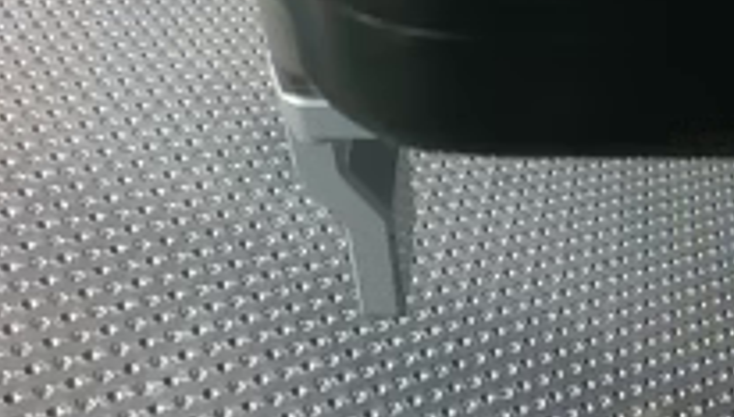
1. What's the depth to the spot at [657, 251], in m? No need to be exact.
0.77 m.
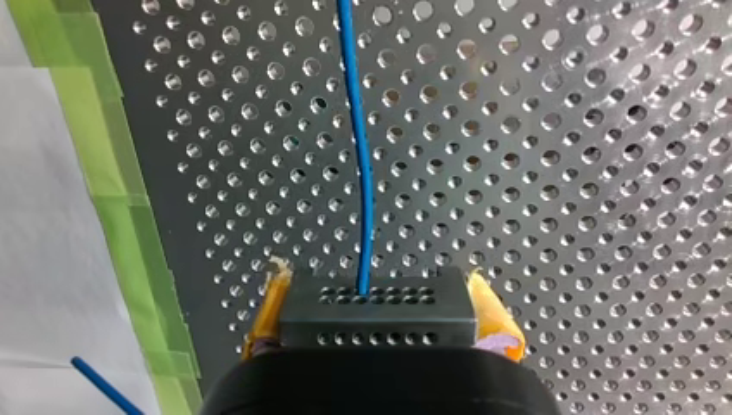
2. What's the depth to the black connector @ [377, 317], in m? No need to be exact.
0.11 m.
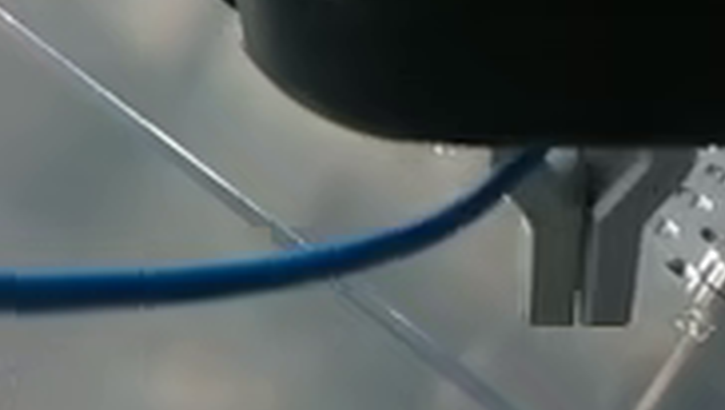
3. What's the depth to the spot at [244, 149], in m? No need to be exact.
0.21 m.
